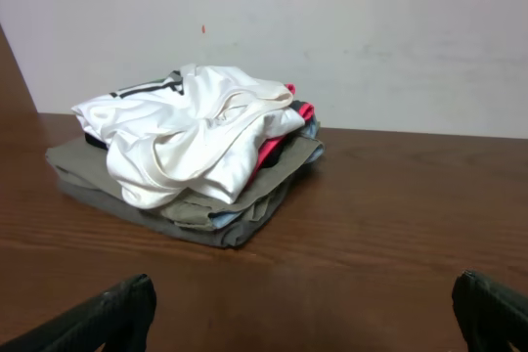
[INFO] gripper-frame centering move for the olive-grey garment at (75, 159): left: 26.5 cm and down: 7.1 cm
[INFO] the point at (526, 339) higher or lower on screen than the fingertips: lower
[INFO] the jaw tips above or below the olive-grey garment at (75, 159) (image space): below
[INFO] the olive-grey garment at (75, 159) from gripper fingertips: 38.0 cm
